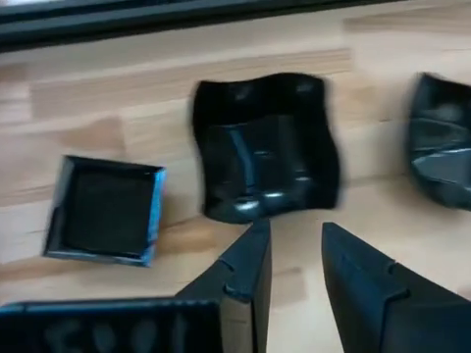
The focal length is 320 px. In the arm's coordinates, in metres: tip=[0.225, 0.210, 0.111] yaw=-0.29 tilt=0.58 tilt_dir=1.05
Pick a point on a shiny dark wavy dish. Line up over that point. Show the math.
Shiny dark wavy dish: pixel (463, 157)
Spot straight below the gripper: (263, 241)
Error right in the image ~ 0.133 m
Error up in the image ~ 0.055 m
Image right, in the arm's axes = (cos(yaw), sin(yaw)) = (cos(-0.29), sin(-0.29)) = (0.958, -0.286)
Image up, in the arm's axes = (-sin(yaw), cos(yaw)) = (0.286, 0.958)
Move = error right * image right + error up * image up = 0.133 * (0.958, -0.286) + 0.055 * (0.286, 0.958) = (0.143, 0.015) m
New position = tip + move = (0.225, 0.210) + (0.143, 0.015) = (0.368, 0.225) m
Length of the move = sqrt(0.143**2 + 0.015**2) = 0.144 m
Already lined up (within 0.02 m)? 0.144 >= 0.02, so no
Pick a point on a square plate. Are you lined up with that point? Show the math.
Square plate: pixel (104, 221)
Spot straight below the gripper: (263, 241)
Error right in the image ~ -0.102 m
Error up in the image ~ 0.013 m
Image right, in the arm's axes = (cos(yaw), sin(yaw)) = (cos(-0.29), sin(-0.29)) = (0.958, -0.286)
Image up, in the arm's axes = (-sin(yaw), cos(yaw)) = (0.286, 0.958)
Move = error right * image right + error up * image up = -0.102 * (0.958, -0.286) + 0.013 * (0.286, 0.958) = (-0.094, 0.042) m
New position = tip + move = (0.225, 0.210) + (-0.094, 0.042) = (0.131, 0.252) m
Length of the move = sqrt((-0.094)**2 + 0.042**2) = 0.103 m
Lined up (within 0.02 m)? 0.103 >= 0.02, so no
